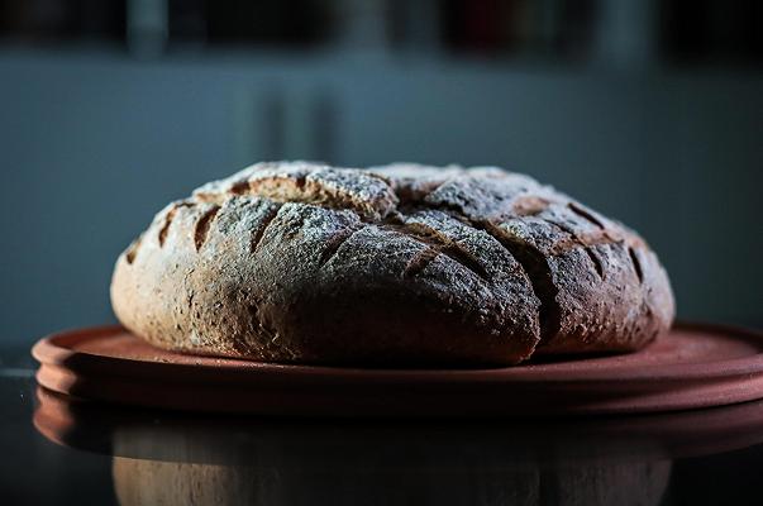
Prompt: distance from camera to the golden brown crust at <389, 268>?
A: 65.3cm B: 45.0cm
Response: A: 65.3cm

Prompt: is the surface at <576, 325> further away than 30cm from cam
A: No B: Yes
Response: B: Yes

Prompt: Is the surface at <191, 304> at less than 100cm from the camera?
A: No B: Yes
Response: B: Yes

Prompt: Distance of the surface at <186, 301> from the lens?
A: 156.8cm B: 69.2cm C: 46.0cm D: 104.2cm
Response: B: 69.2cm

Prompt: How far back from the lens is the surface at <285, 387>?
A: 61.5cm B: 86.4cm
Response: A: 61.5cm

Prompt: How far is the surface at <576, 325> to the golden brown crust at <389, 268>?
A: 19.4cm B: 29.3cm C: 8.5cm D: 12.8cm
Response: C: 8.5cm

